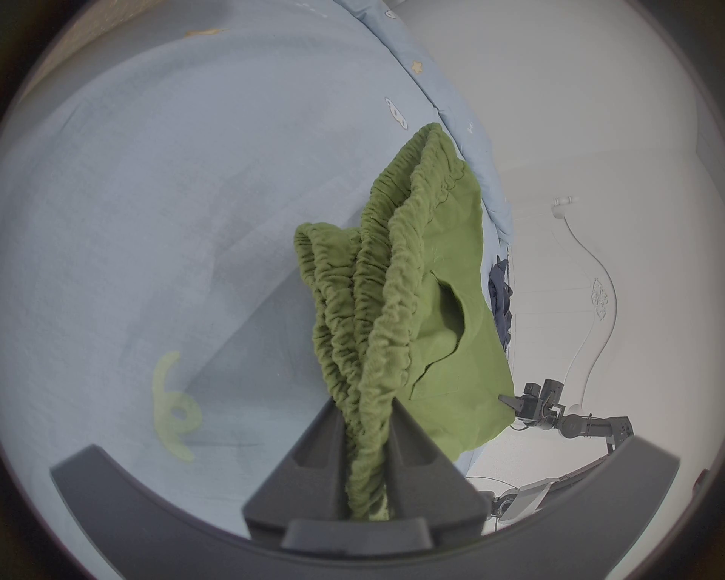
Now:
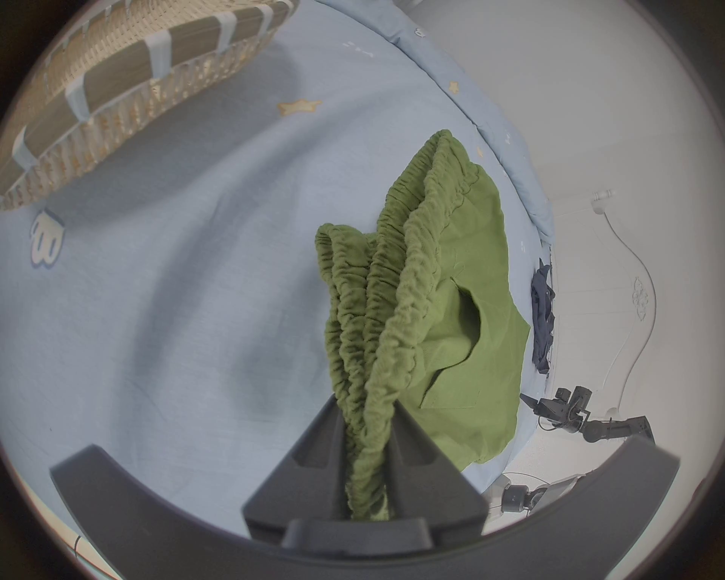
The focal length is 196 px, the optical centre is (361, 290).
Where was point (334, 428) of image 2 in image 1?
on the gripper
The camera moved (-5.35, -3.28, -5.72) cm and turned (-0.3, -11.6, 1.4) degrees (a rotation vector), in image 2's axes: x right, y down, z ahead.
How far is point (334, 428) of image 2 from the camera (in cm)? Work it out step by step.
Same point in image 1: it moves with the camera, so can't triangulate
Depth ≈ 6.2 cm
